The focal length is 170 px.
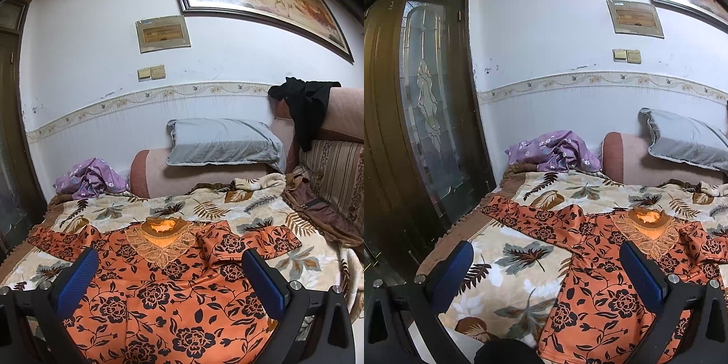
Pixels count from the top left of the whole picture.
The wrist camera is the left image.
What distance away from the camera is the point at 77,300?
65 mm

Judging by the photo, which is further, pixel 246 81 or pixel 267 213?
pixel 246 81

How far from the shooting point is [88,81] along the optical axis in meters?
0.90

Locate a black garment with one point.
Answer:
(305, 104)

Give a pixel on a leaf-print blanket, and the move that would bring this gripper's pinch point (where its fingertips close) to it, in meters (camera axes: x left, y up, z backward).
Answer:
(221, 207), offset (-0.172, -0.053, -0.570)

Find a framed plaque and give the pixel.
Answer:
(163,34)

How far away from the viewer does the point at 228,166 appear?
82.5 centimetres

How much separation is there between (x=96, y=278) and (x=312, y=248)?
0.63 meters

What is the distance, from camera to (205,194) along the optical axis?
2.581ft

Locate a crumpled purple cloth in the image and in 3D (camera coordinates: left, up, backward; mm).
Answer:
[91,179], at (455, 19, -781)

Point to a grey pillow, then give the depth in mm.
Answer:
(221, 143), 756 mm

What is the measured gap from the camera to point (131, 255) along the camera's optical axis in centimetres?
47.4

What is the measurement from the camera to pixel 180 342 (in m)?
0.22

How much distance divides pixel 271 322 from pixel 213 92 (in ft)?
3.73

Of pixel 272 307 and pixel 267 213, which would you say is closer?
pixel 272 307

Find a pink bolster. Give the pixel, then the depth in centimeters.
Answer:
(154, 179), 84.5 centimeters

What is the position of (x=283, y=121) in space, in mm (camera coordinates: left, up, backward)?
(-645, 390, -907)

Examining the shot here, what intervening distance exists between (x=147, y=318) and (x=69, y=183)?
782 mm

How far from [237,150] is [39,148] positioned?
1.42 meters

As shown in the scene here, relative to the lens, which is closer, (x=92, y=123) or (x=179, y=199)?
(x=179, y=199)

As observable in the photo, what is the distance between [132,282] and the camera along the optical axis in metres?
0.35

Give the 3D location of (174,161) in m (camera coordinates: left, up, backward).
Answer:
(0.033, 0.094, -0.777)

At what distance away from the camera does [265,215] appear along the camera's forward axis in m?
0.59
